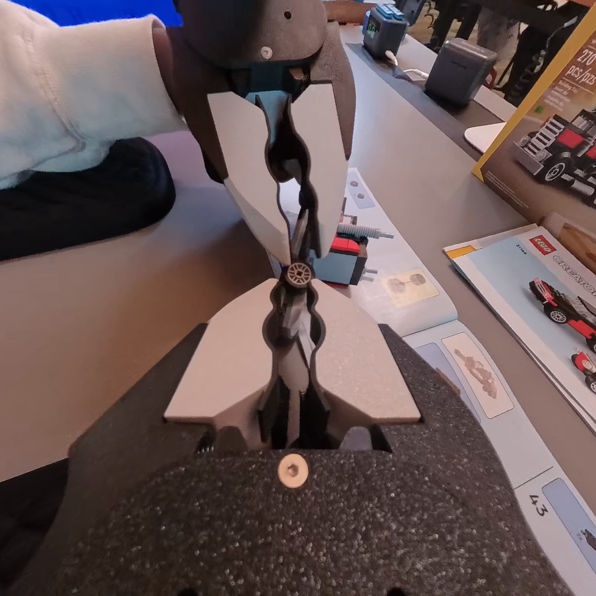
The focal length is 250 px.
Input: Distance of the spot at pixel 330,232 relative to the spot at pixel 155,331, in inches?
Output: 5 inches
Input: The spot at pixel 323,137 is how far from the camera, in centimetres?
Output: 14 centimetres
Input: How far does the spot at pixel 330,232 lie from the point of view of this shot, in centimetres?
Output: 14 centimetres
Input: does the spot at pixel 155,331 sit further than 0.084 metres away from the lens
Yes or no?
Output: Yes
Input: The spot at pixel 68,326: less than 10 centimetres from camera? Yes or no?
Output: No
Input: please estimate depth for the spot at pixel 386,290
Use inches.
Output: 8 inches
